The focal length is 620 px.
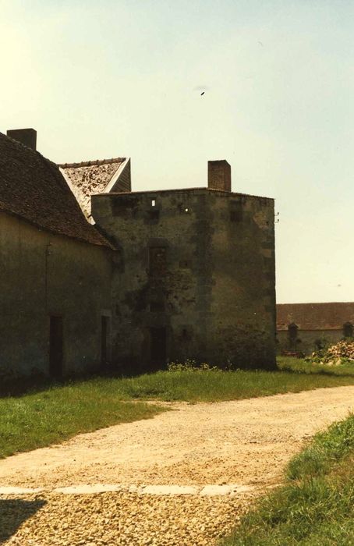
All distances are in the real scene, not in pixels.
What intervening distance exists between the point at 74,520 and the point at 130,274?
58.7ft

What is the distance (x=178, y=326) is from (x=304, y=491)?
17.3 m

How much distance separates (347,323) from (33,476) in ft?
164

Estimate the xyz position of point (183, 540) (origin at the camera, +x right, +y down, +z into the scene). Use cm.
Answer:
(5, 214, 493)

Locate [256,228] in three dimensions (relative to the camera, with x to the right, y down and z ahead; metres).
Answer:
(3.01, -1.66, 23.23)

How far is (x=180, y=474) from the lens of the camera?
6781 mm

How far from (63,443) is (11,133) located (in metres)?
17.6

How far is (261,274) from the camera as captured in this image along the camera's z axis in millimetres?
22984

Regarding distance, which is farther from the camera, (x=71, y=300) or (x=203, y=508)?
(x=71, y=300)

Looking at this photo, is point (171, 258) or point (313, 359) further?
point (313, 359)

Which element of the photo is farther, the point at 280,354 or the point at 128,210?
the point at 280,354

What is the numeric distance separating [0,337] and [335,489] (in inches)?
502

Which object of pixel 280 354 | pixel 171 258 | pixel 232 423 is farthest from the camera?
pixel 280 354

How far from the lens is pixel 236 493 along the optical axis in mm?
5824

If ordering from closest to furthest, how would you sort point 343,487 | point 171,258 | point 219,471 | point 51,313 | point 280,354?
1. point 343,487
2. point 219,471
3. point 51,313
4. point 171,258
5. point 280,354

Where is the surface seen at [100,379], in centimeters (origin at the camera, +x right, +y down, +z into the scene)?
(-226, 313, 1817)

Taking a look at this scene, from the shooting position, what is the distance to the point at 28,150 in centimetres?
2275

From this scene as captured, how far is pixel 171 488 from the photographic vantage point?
6102 mm

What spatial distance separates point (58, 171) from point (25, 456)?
17.9m

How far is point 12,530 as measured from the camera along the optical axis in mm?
5359

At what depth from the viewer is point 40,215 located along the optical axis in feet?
61.5

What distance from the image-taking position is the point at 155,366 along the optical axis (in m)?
22.6

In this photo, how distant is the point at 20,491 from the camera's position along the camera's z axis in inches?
255
